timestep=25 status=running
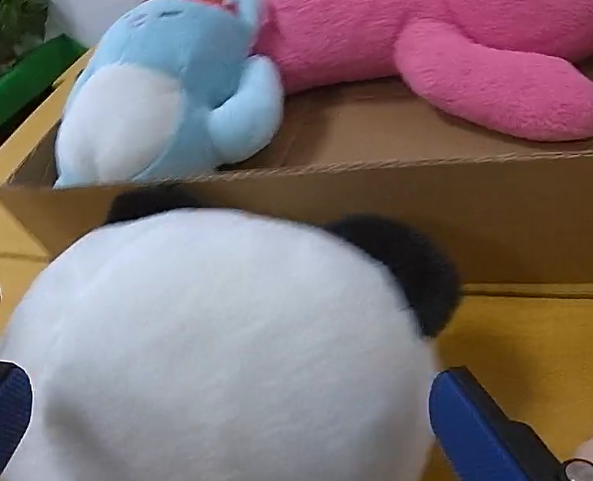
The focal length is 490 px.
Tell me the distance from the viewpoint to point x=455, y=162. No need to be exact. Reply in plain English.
I'd estimate 170 mm.
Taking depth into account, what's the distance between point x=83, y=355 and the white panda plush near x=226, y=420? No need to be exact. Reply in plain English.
Somewhere around 43 mm.
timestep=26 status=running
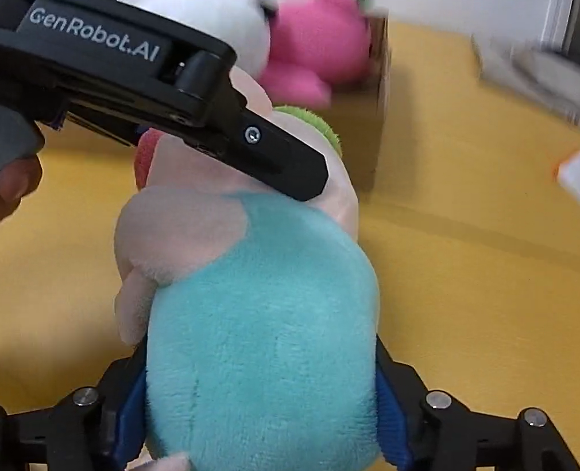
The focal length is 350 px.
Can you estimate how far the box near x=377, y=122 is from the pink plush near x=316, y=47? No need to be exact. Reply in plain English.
Looks like 164 mm.
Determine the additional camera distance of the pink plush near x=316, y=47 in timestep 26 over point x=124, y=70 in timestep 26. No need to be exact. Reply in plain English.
Close to 282 mm.
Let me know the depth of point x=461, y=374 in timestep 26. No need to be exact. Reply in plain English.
That's 196 mm.
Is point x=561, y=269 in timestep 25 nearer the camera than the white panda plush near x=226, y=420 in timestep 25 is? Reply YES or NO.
NO
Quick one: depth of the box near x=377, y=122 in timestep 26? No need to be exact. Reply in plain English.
Approximately 244 mm.
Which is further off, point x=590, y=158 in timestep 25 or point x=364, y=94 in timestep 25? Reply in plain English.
It's point x=364, y=94 in timestep 25.
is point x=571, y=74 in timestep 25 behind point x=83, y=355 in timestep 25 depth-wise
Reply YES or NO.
YES
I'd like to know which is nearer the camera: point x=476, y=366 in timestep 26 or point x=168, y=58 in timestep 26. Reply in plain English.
Should be point x=168, y=58 in timestep 26.
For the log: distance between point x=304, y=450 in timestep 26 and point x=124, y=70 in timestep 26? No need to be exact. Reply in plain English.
approx 106 mm
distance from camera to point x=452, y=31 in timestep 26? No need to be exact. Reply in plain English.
I'd say 763 mm.
